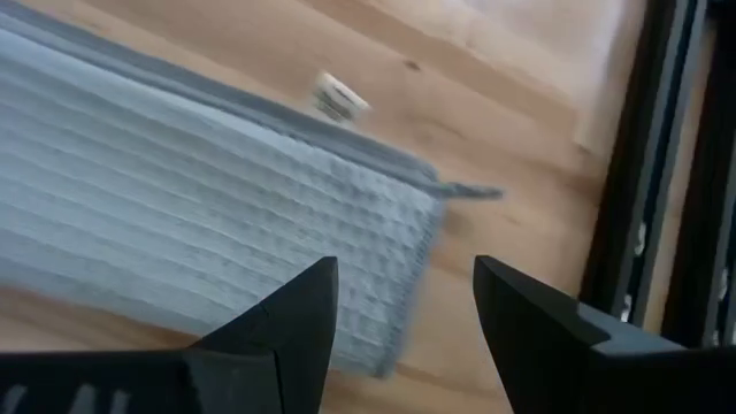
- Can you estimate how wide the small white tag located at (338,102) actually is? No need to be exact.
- 0.02m
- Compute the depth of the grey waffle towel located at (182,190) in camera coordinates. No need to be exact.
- 0.15m
